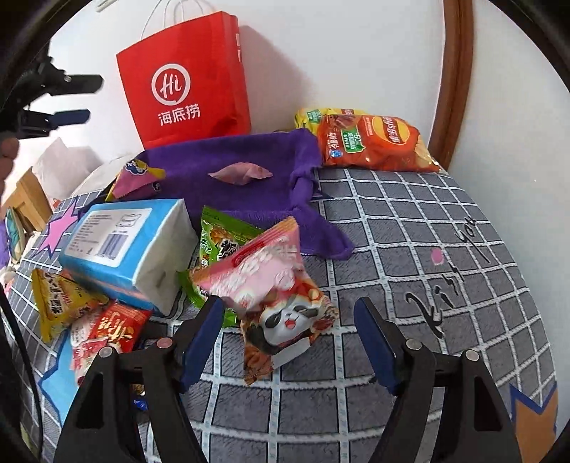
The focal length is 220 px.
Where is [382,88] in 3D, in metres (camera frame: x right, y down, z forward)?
(0.209, -0.349, 0.373)

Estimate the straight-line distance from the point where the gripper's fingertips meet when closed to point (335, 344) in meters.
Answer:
0.05

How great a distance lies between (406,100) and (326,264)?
476mm

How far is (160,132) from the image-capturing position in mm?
345

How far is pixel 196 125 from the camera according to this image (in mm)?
339

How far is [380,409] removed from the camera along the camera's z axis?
102mm

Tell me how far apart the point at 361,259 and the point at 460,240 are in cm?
13.5

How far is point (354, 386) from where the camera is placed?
11.7 cm

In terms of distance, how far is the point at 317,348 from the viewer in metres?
0.14

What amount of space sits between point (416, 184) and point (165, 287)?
33.4 centimetres

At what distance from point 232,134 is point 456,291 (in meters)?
0.41

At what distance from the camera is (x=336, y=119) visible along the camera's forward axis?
29.2 cm

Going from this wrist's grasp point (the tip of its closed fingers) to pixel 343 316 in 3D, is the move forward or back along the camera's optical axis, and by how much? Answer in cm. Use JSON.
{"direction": "forward", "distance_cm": 2.4}

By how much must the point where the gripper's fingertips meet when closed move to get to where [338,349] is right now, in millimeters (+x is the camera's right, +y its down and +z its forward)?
(33, 38, 8)

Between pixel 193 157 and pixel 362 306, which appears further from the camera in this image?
pixel 193 157

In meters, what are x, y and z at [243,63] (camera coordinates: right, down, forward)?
(-0.096, -0.376, 0.340)

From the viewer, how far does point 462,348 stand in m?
0.12

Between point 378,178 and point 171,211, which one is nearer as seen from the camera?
point 171,211

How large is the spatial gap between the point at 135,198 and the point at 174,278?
154 millimetres

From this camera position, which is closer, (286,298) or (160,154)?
(286,298)

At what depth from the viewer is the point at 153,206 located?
16.5cm

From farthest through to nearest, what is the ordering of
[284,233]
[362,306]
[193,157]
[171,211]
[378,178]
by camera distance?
[193,157] > [378,178] > [171,211] > [284,233] > [362,306]

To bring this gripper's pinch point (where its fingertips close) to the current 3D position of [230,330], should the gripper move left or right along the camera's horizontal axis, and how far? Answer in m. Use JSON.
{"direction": "left", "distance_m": 0.045}

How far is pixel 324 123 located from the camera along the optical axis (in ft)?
1.01

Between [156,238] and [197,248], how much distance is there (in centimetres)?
6.8

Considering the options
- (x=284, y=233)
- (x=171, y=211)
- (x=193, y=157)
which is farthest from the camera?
(x=193, y=157)

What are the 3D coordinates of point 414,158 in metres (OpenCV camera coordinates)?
(0.193, -0.130, 0.280)
